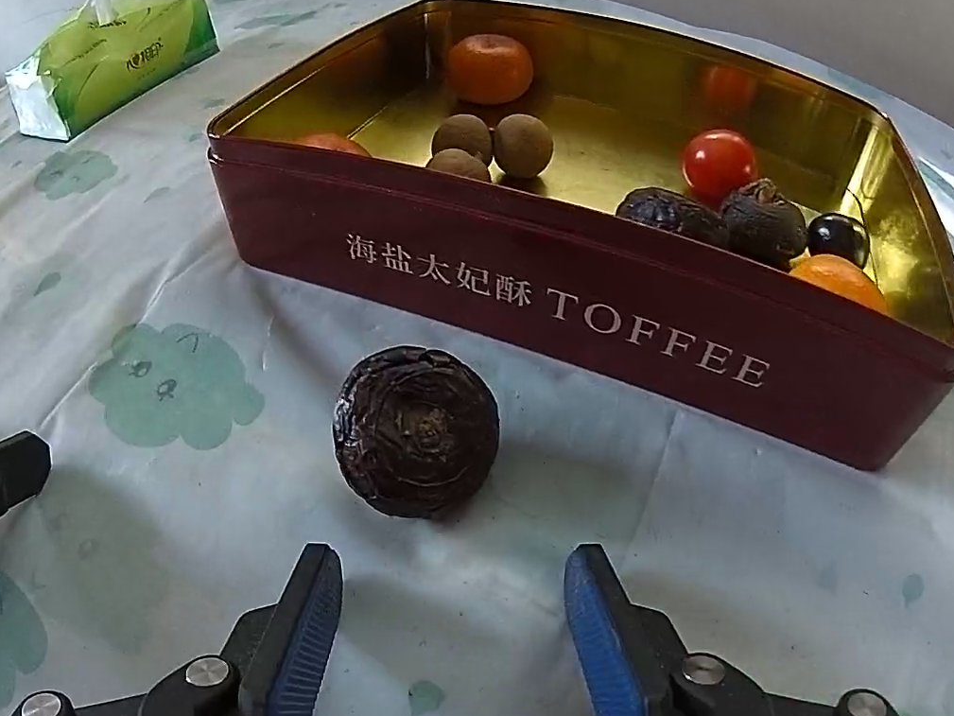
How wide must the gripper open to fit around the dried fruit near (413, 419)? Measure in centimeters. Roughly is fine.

4

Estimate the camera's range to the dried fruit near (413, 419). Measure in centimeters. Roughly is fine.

12

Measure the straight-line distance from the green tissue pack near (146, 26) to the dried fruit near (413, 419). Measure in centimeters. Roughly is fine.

36

